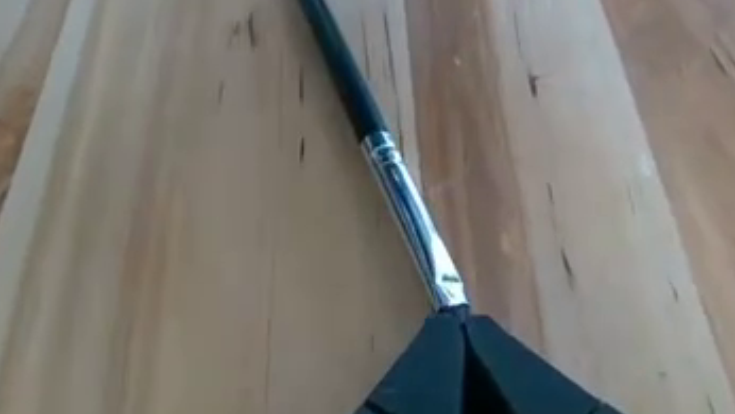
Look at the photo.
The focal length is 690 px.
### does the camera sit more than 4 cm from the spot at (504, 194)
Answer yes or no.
Yes

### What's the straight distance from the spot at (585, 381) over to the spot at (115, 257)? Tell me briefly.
Just about 7 cm.

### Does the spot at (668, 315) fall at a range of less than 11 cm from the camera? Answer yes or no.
Yes

